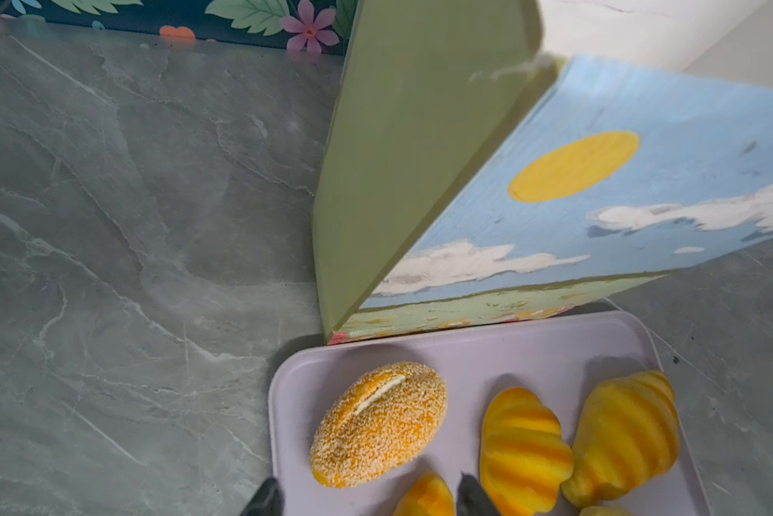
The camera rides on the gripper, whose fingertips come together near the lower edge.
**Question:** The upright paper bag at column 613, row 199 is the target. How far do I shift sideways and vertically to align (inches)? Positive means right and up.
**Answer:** 3.0, 2.3

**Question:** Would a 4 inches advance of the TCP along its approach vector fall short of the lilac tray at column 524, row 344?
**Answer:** yes

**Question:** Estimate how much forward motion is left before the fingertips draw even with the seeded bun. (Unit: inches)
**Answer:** 4.8

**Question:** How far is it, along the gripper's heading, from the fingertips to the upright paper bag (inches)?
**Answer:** 2.0

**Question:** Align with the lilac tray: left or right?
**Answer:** right

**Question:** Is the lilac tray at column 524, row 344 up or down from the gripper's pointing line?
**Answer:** down

